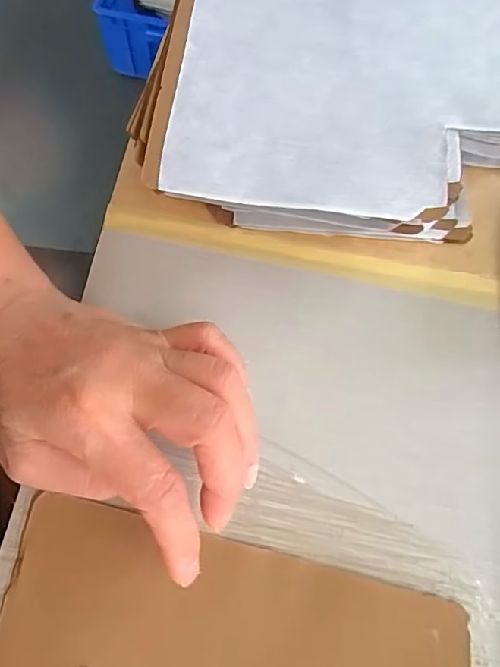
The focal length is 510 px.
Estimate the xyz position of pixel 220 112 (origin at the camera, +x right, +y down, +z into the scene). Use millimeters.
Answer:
(-15, -112, 247)

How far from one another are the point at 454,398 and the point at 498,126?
136mm

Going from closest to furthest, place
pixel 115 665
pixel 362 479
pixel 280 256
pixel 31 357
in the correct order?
1. pixel 31 357
2. pixel 115 665
3. pixel 362 479
4. pixel 280 256

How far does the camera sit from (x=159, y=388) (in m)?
0.207

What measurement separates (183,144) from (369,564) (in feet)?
0.689

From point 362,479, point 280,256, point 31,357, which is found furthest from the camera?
point 280,256

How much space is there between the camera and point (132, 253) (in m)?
0.282

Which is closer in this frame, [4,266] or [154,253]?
[4,266]

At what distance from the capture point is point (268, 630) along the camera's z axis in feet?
0.797

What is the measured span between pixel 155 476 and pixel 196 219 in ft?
0.497

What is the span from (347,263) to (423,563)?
0.145 meters

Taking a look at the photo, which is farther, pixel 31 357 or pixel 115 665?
pixel 115 665

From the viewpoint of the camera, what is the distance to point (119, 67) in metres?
1.181

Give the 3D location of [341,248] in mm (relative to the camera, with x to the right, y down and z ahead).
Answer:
(51, -50, 296)

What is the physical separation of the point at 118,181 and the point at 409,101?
0.537 ft

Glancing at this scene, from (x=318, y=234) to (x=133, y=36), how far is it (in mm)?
1026

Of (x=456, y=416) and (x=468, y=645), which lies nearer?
(x=468, y=645)

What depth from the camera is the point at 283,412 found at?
26.7 centimetres

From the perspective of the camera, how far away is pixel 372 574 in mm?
253

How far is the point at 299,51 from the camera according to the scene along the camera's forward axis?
0.855ft

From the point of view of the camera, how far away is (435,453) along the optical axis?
0.890 ft

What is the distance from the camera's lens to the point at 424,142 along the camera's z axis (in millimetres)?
249

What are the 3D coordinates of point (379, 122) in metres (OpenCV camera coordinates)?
(0.064, -0.106, 0.252)
